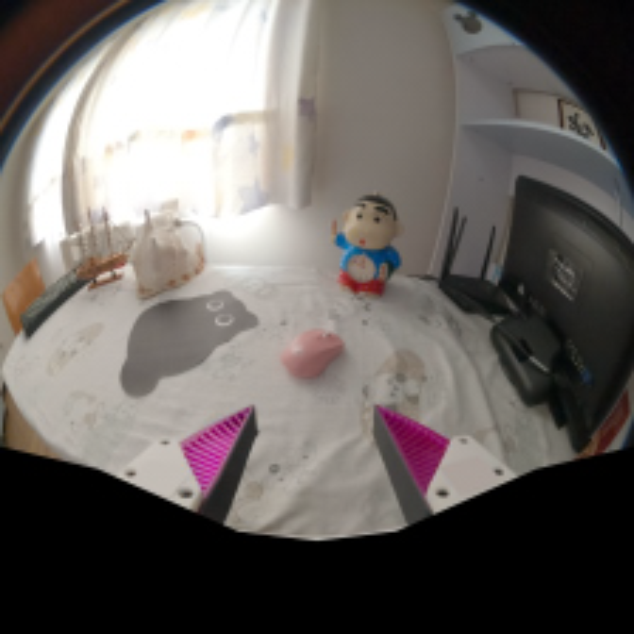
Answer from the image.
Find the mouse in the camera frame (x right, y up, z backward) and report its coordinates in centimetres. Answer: [-0.7, -5.4, -36.1]
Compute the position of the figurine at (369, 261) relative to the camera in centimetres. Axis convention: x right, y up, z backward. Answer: [11.1, 11.5, -51.3]
